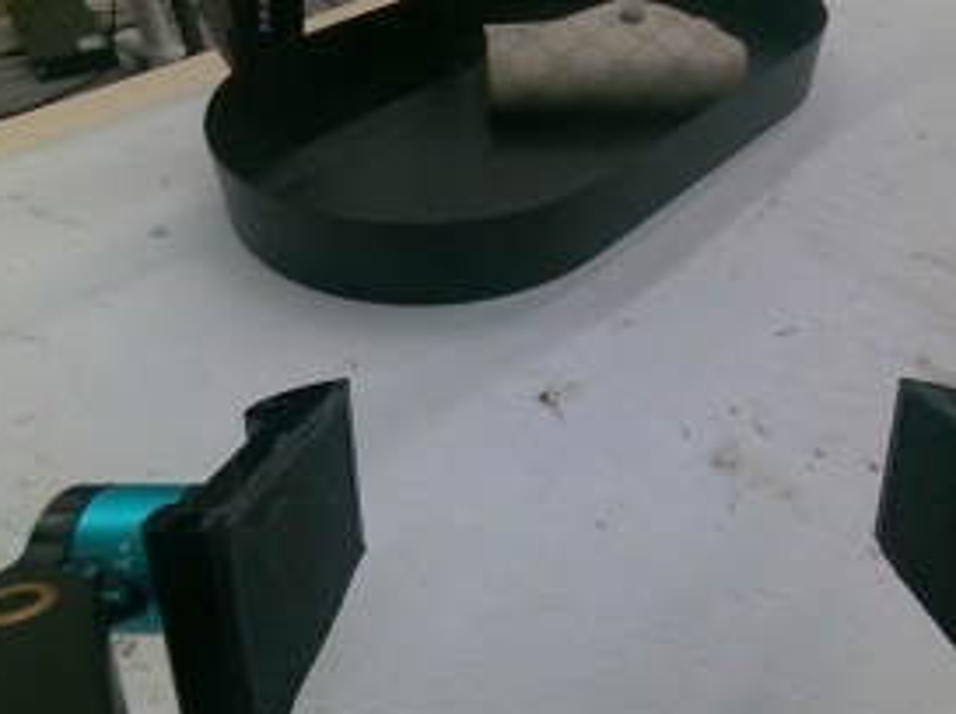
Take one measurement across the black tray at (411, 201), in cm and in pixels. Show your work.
Physical size ≈ 19.4 cm
Opposite edges: (215, 152), (733, 152)
Size in the image = 733 − 215 = 518 px
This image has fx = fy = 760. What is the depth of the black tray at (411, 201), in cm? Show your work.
Depth = focal length × physical size / size in the image = 760 × 19.4 / 518 = 28.5 cm
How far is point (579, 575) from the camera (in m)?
0.175
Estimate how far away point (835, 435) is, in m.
0.207
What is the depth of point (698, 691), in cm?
15.7
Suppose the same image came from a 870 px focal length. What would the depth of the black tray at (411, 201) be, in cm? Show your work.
Depth = focal length × physical size / size in the image = 870 × 19.4 / 518 = 32.6 cm
